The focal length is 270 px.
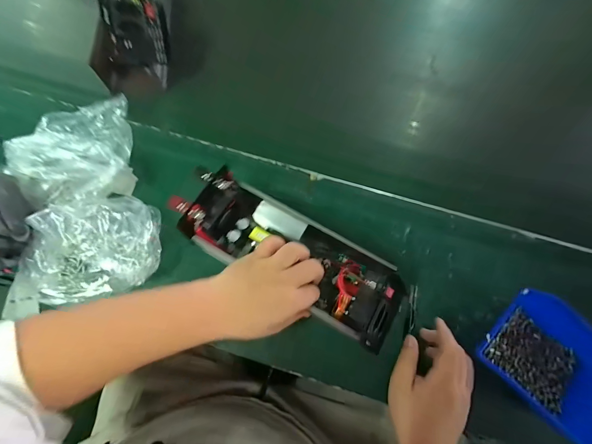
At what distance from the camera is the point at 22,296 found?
362mm

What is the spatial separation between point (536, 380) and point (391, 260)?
8.55 inches

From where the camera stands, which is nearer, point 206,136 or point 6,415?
point 6,415

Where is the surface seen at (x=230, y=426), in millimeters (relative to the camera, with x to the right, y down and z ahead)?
(-90, 279, 375)

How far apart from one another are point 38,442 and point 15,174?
39.1 centimetres

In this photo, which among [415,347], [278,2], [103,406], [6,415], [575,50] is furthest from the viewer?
[278,2]

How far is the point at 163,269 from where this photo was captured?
39.7 cm

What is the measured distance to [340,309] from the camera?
33.8 cm

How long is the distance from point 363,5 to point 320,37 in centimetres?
13.8

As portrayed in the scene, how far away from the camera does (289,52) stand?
0.820 m

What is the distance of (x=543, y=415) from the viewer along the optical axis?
29.7 centimetres

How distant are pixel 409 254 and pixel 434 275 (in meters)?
0.047

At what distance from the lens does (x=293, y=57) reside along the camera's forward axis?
828 millimetres

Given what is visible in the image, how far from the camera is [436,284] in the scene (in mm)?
401

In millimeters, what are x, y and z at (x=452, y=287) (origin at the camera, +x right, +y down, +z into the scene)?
(229, 95, 400)

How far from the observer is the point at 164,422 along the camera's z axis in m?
0.378

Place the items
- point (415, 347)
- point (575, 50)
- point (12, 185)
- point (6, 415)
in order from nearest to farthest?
1. point (6, 415)
2. point (415, 347)
3. point (12, 185)
4. point (575, 50)

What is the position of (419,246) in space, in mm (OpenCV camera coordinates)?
(183, 37, 408)

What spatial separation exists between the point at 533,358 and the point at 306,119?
77.6 cm

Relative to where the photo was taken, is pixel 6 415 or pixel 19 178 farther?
pixel 19 178

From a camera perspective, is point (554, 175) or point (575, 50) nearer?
point (575, 50)

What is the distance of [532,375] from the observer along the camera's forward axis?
33.7 cm

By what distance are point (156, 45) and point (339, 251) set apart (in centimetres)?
44.3
